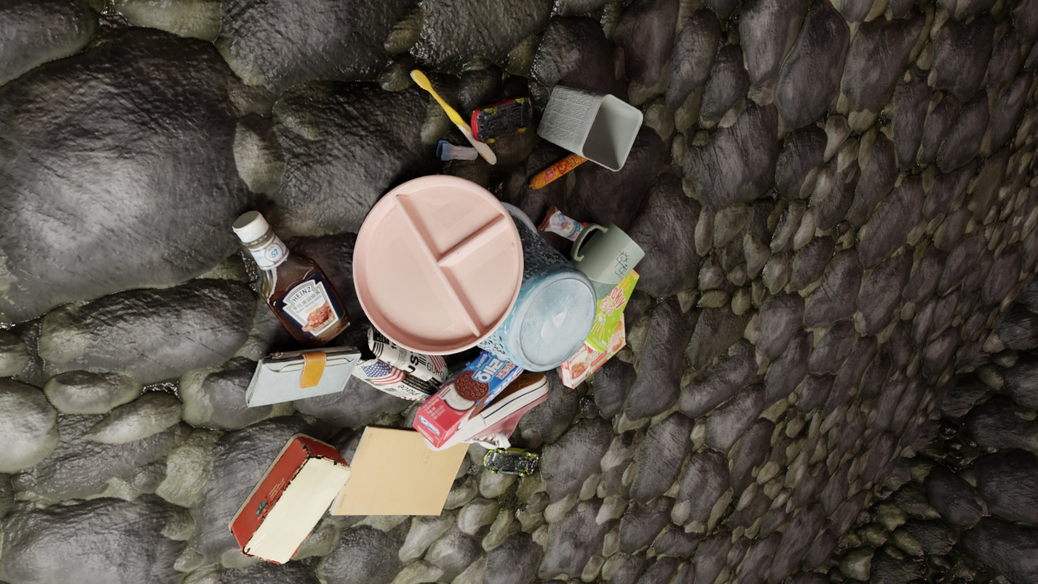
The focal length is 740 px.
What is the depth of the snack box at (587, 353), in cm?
130.9
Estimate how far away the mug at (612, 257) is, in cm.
118.3
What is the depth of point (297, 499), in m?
0.995
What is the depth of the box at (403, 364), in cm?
107.5
